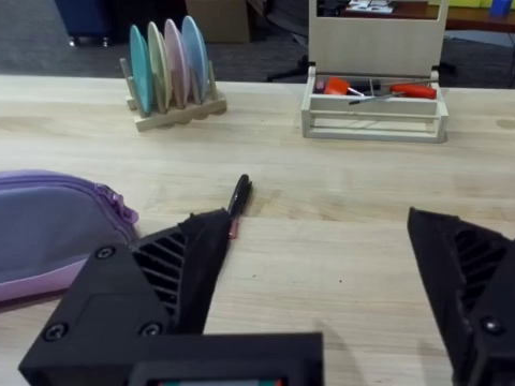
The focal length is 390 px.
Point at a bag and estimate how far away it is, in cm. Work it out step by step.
Pixel: (33, 232)
Opposite edges: (53, 172), (53, 292)
Size in the image = 292 - 172 = 120 px
Real size ≈ 10.2 cm
Depth = focal length × real size / size in the image = 390 × 10.2 / 120 = 33.1 cm
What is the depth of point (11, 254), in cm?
30.6
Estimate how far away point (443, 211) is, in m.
0.41
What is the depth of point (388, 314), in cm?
32.0
